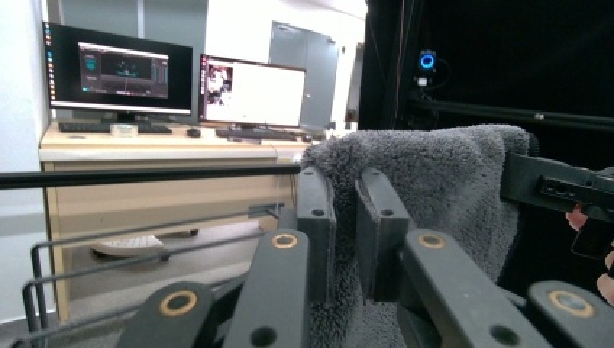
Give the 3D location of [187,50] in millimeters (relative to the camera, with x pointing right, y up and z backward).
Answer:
(-623, 645, -1625)

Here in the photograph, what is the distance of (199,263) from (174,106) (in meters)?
0.883

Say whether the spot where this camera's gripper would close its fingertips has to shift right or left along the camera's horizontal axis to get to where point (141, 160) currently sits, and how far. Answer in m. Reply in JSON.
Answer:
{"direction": "left", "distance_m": 0.666}

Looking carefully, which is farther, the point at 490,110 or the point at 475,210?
the point at 490,110

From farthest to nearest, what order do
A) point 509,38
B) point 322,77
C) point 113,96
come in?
point 322,77 → point 113,96 → point 509,38

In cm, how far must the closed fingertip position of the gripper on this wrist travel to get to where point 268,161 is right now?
148.1

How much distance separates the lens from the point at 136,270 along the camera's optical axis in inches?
65.33

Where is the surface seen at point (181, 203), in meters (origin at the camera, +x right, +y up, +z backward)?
(-0.577, -0.135, -1.439)

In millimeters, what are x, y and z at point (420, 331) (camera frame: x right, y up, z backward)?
(24, -34, -67)

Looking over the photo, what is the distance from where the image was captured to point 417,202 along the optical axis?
0.433 ft

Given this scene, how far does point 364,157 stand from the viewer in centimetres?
11.2

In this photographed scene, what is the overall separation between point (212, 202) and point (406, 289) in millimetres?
1532

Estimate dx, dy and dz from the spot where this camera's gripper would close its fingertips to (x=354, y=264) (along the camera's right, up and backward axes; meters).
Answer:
(0.006, -0.023, 0.009)

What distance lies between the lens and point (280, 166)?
1321 mm

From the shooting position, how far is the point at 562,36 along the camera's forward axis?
1.064m

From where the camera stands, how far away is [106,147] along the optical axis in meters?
1.177

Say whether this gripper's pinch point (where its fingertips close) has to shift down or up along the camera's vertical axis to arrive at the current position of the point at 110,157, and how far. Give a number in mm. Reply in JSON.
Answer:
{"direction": "up", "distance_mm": 71}

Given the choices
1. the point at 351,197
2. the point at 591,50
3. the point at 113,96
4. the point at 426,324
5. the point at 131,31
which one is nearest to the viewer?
the point at 426,324

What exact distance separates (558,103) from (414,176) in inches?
51.09

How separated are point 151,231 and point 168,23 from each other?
3.683 ft

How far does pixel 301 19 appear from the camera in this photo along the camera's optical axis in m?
4.353

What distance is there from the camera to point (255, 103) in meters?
1.830

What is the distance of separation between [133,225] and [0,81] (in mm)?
661

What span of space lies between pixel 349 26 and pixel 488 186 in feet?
16.891

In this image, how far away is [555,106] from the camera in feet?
3.603

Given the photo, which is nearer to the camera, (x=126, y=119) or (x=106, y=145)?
(x=106, y=145)
